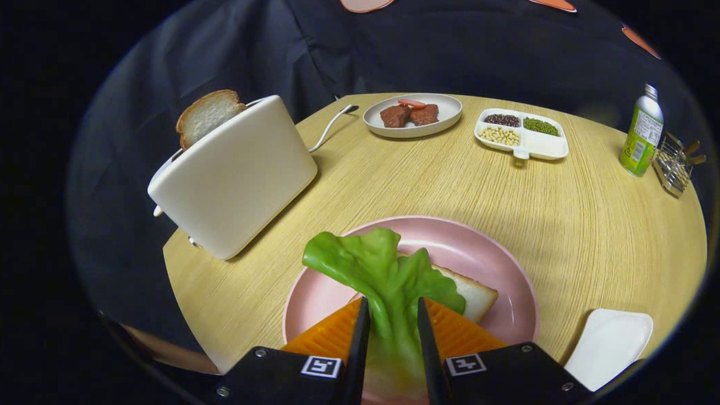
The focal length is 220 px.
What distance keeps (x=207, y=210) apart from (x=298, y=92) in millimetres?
853

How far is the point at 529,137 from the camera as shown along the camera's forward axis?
0.259 metres

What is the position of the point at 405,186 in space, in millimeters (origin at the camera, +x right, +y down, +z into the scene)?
(58, -25, 284)

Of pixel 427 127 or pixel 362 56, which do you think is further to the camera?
pixel 362 56

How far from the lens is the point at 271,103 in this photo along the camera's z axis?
9.50 inches

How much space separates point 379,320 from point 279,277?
0.539ft

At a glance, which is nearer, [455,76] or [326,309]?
[326,309]

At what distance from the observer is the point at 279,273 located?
9.56 inches

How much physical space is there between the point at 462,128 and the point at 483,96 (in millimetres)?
329

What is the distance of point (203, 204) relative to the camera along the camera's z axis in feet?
0.714

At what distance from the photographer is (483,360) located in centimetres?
5.1

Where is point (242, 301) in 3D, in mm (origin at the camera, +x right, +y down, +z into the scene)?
(-152, 137, 226)

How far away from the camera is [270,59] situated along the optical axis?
28.42 inches

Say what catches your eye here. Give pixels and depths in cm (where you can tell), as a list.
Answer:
- leafy greens (386,277): 13.7 cm
- pink plate (489,257): 15.7 cm
- toaster (236,177): 24.0 cm
- white tray (609,345)
- small wire rack (674,164)
- green-labelled bottle (642,131)

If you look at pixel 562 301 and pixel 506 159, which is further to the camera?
pixel 506 159

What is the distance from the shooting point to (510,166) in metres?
0.249

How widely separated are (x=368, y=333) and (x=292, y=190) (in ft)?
0.830

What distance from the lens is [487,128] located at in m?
0.310
